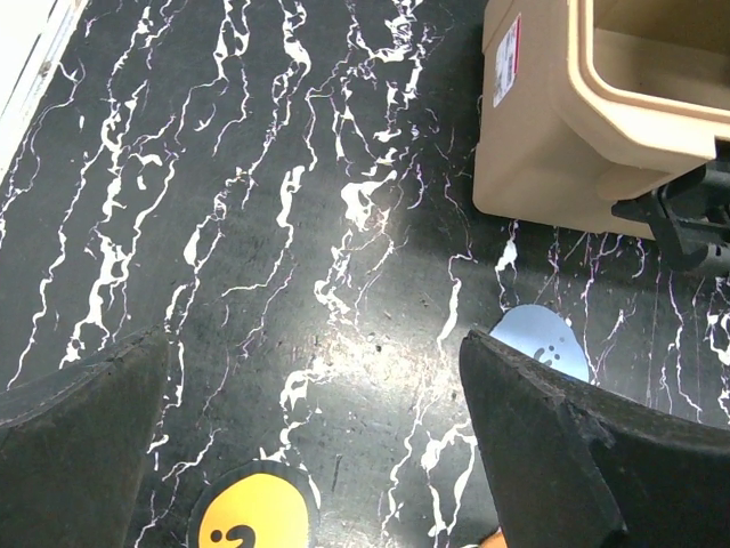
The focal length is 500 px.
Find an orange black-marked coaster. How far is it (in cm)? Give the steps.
Location: (253, 513)
Edges: (195, 504), (316, 504)
Size in pixels = 316 - 195 = 121 px
Physical size ≈ 7.9 cm
Distance = focal length · physical size / size in pixels = 500 · 7.9 / 121 = 32.6 cm
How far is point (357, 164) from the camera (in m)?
0.391
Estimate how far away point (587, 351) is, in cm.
37.4
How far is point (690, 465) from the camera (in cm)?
5.8
